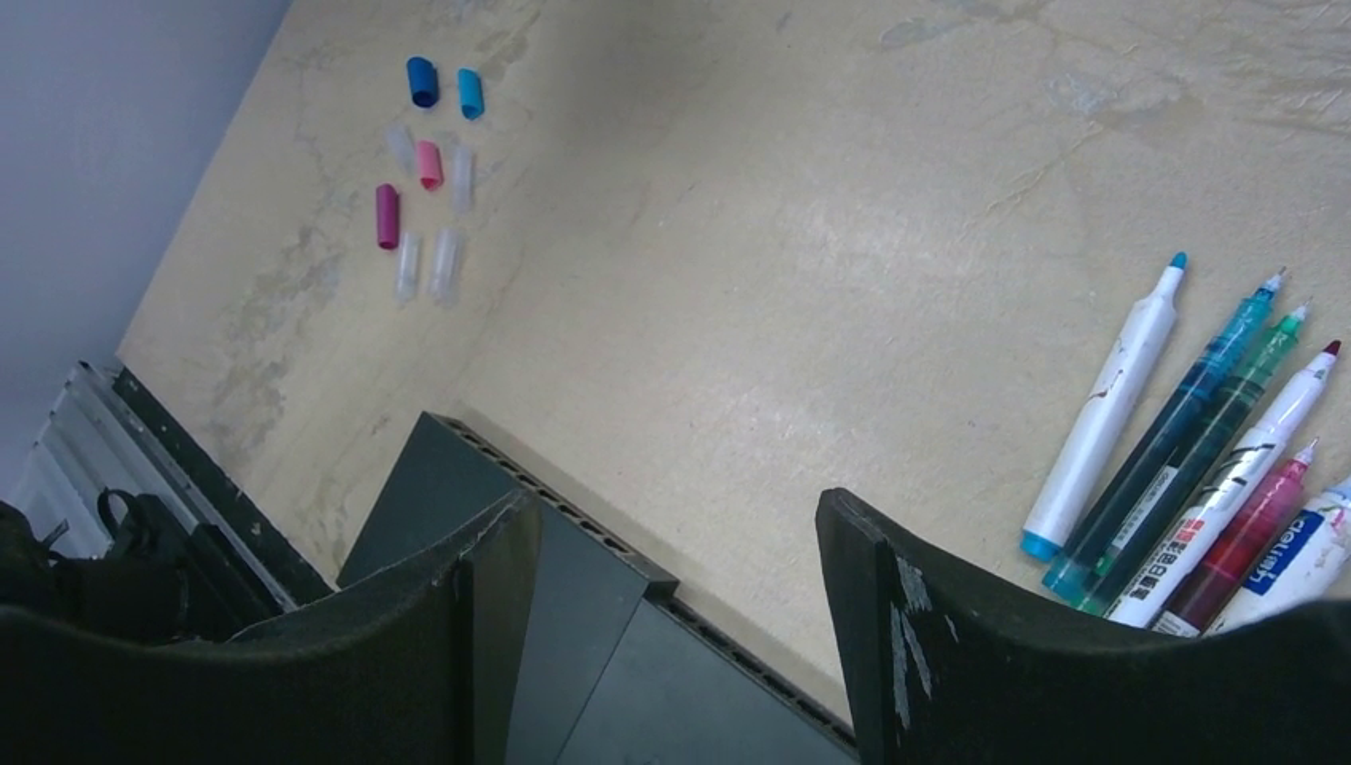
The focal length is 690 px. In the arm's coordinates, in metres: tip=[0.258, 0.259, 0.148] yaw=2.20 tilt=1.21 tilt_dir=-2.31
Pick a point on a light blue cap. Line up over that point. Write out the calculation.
Light blue cap: pixel (1039, 545)
Spot straight below the gripper: (851, 567)
Error right in the picture ~ 0.065 m
Error up in the picture ~ 0.003 m
Picture right, in the arm's axes = (cos(yaw), sin(yaw)) = (cos(2.20), sin(2.20)) = (-0.589, 0.808)
Picture up, in the arm's axes = (-sin(yaw), cos(yaw)) = (-0.808, -0.589)
Move = error right * picture right + error up * picture up = 0.065 * (-0.589, 0.808) + 0.003 * (-0.808, -0.589) = (-0.041, 0.051) m
Goal = tip + move = (0.258, 0.259) + (-0.041, 0.051) = (0.217, 0.310) m
Length of the move = sqrt((-0.041)**2 + 0.051**2) = 0.065 m
Lined up already (within 0.02 m)? 0.065 >= 0.02, so no
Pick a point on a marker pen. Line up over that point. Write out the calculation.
Marker pen: pixel (1151, 317)
Spot straight below the gripper: (851, 567)
Error right in the picture ~ 0.110 m
Error up in the picture ~ 0.072 m
Picture right, in the arm's axes = (cos(yaw), sin(yaw)) = (cos(2.20), sin(2.20)) = (-0.589, 0.808)
Picture up, in the arm's axes = (-sin(yaw), cos(yaw)) = (-0.808, -0.589)
Move = error right * picture right + error up * picture up = 0.110 * (-0.589, 0.808) + 0.072 * (-0.808, -0.589) = (-0.123, 0.046) m
Goal = tip + move = (0.258, 0.259) + (-0.123, 0.046) = (0.135, 0.305) m
Length of the move = sqrt((-0.123)**2 + 0.046**2) = 0.131 m
Lined up already (within 0.02 m)? 0.131 >= 0.02, so no
